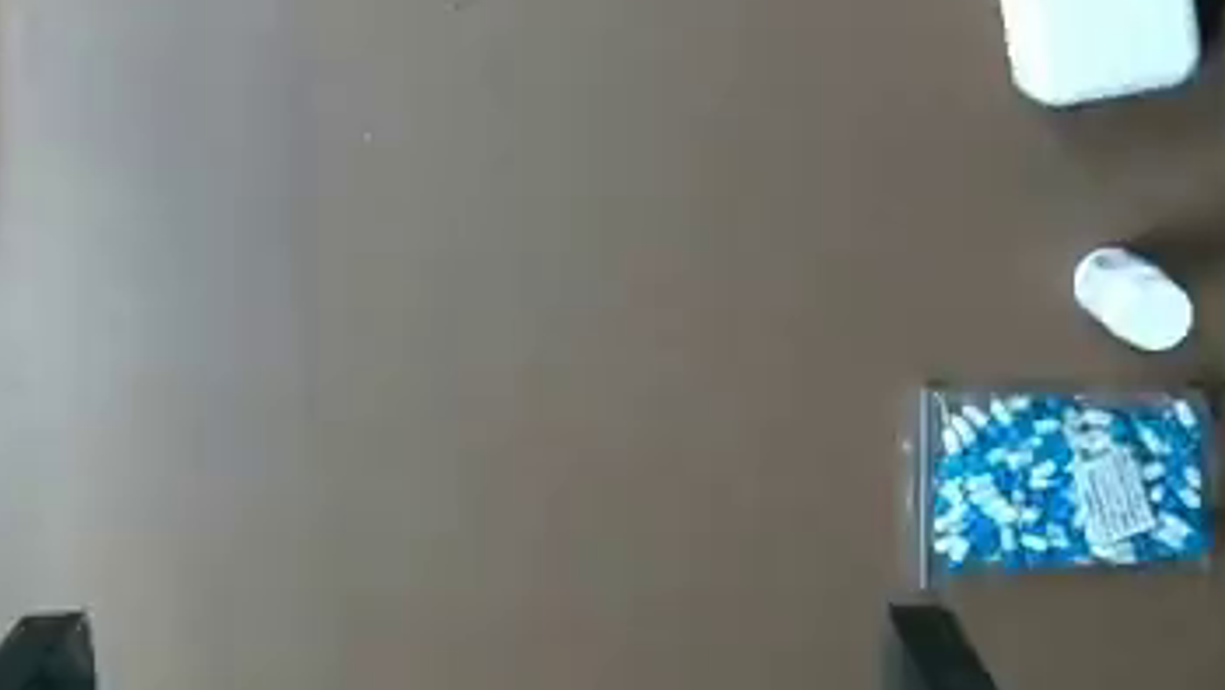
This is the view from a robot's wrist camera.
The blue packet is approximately 8 centimetres in width.
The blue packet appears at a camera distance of 62 centimetres.
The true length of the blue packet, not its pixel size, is 14 centimetres.
